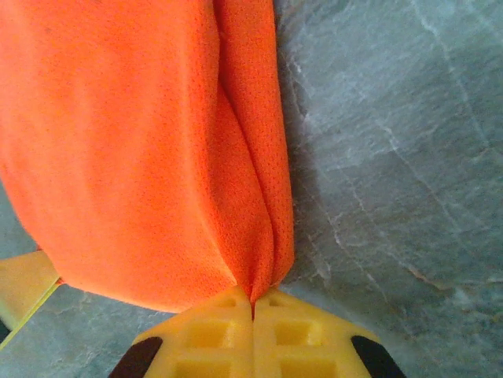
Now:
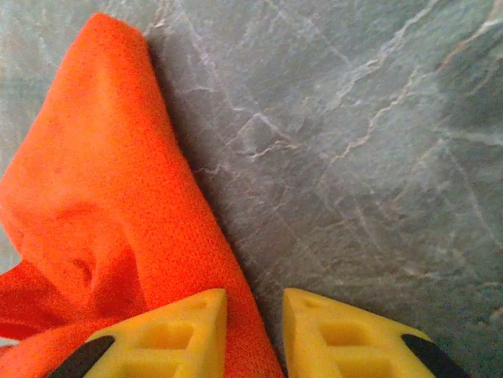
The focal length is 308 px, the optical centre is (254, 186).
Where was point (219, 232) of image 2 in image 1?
moved
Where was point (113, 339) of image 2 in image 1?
on the gripper
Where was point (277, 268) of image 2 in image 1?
moved
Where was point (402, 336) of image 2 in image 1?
on the gripper
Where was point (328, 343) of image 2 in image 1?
on the gripper
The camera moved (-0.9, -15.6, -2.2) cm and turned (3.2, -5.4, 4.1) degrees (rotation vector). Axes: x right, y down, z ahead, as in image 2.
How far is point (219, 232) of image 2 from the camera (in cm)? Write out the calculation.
Same point in image 1: it moved, so can't triangulate
Estimated depth ≈ 9.8 cm
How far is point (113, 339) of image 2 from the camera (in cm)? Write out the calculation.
Same point in image 1: it moves with the camera, so can't triangulate
Estimated depth ≈ 6.3 cm
